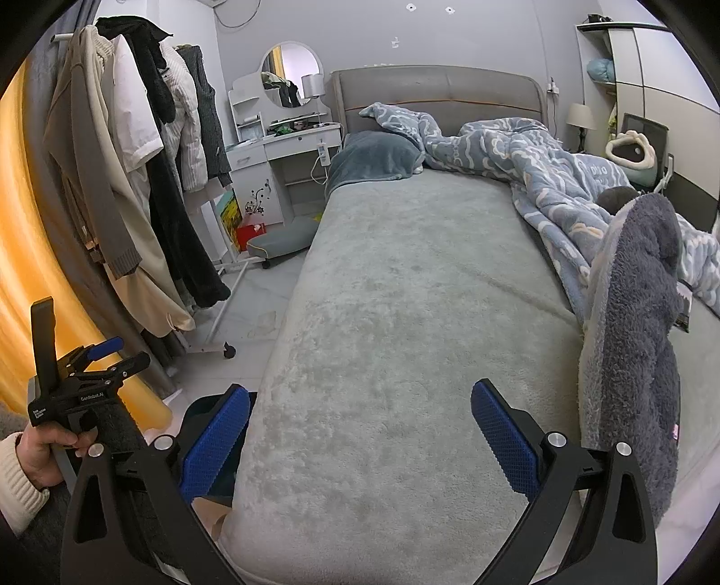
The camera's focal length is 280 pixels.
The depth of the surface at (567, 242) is 15 inches.
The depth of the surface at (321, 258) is 22 inches.
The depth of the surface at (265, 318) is 45 inches.
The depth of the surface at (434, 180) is 37 inches.
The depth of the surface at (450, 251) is 20 inches.
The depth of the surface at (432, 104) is 55 inches.
